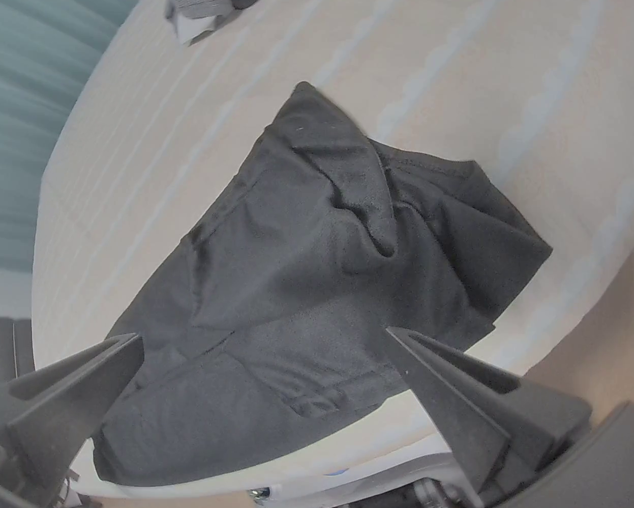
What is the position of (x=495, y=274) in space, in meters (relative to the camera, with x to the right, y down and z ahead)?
(0.093, 0.013, 0.129)

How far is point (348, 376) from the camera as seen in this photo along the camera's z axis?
15.0 cm

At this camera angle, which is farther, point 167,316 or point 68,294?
point 68,294

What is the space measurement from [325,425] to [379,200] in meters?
0.15

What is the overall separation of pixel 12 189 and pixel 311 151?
211.2 cm

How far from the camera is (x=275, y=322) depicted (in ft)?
0.57

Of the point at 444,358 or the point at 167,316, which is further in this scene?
the point at 167,316

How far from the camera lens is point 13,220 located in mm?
1080

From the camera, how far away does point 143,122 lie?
32.8 centimetres

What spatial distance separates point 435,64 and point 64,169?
102.1cm

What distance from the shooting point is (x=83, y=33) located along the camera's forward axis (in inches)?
26.31

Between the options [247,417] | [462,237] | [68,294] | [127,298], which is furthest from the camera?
[68,294]

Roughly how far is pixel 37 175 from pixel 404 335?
6.802 ft

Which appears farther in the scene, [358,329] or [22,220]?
[22,220]

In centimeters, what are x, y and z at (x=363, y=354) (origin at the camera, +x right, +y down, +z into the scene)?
(2.7, 5.6, 14.8)

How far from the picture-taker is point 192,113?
0.872ft

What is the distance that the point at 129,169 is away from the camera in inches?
12.89

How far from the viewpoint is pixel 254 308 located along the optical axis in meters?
0.18

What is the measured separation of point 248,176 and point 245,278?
3.19 inches

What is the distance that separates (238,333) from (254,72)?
25.1 cm

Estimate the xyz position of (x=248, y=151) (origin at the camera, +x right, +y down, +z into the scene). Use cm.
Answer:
(-6.0, -9.2, 21.9)

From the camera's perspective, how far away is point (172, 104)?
0.962 ft

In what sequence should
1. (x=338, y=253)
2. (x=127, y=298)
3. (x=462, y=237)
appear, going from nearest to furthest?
1. (x=462, y=237)
2. (x=338, y=253)
3. (x=127, y=298)
